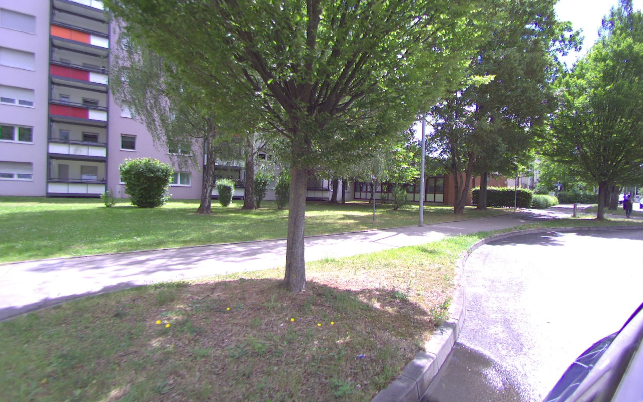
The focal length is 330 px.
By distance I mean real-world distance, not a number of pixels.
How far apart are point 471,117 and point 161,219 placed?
1470cm

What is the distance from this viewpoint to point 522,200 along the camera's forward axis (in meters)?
27.7

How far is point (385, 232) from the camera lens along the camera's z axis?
1135cm

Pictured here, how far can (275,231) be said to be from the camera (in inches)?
414

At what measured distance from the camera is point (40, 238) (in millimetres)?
8613

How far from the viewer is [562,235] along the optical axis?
1265 centimetres

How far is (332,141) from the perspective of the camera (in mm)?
3998

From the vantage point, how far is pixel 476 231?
11.9m

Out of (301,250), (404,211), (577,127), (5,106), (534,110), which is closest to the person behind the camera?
(301,250)

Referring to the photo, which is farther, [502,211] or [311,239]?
[502,211]

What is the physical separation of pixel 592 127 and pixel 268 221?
1789 centimetres

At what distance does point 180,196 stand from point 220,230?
887 inches

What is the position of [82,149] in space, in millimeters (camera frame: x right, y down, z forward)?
(-17911, -3474, 25396)

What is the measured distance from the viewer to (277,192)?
69.5 feet

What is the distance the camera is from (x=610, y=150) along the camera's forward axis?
16516 millimetres

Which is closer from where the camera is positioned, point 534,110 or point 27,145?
point 534,110

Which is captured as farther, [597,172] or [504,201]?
[504,201]

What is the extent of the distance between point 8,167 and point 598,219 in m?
39.3

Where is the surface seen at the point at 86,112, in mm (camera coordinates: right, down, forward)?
(-17709, -6229, 25472)

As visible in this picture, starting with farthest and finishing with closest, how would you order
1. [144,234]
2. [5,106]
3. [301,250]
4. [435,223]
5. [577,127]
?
[5,106]
[577,127]
[435,223]
[144,234]
[301,250]

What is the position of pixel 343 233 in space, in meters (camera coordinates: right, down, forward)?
(0.87, 1.14, 10.91)

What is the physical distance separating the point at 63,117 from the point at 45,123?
3179 mm

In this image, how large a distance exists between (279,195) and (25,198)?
57.6ft
